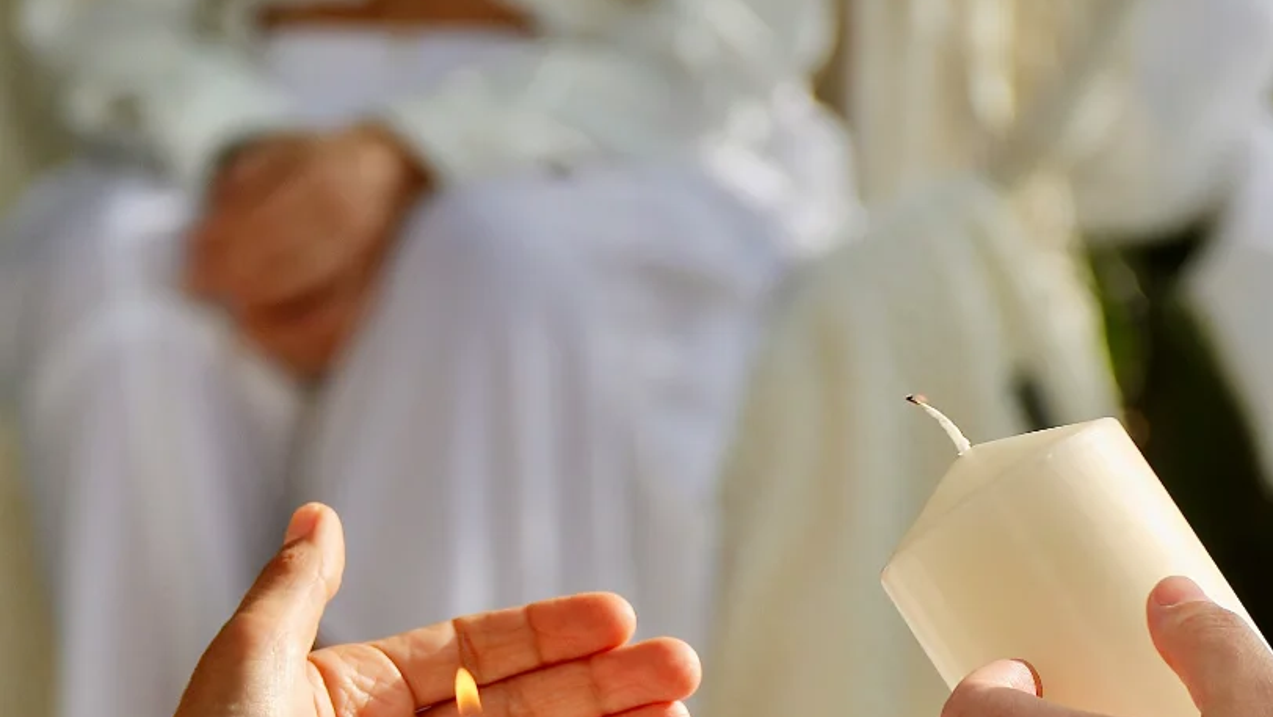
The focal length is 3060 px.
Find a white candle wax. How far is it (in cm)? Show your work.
Location: (1052, 570)
Edge pixels: (924, 510), (1243, 614)
Apparent size = √((1243 − 924)² + (614 − 510)²) = 336 px
Real size ≈ 9.5 cm
Depth = focal length × real size / apparent size = 3060 × 9.5 / 336 = 86.5 cm
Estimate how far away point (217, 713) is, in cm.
93.6
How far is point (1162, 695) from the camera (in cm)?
85.8
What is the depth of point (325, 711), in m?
0.980
